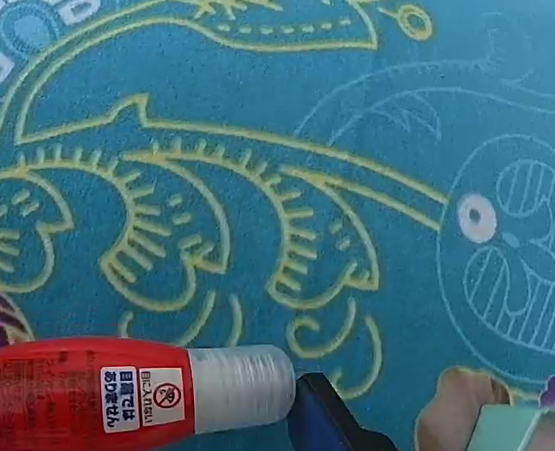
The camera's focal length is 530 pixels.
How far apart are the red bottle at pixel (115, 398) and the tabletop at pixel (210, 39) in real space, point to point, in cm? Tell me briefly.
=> roughly 10.6 cm
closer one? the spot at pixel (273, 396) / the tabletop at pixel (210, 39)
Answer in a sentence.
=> It looks like the spot at pixel (273, 396) is nearer.
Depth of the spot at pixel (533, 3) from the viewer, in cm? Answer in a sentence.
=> It's about 18.3 cm away.
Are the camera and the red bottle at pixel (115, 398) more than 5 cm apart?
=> Yes.
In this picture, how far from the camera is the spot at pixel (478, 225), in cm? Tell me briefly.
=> Around 15.6 cm.
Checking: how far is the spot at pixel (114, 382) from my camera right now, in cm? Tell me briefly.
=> Estimated at 9.9 cm.
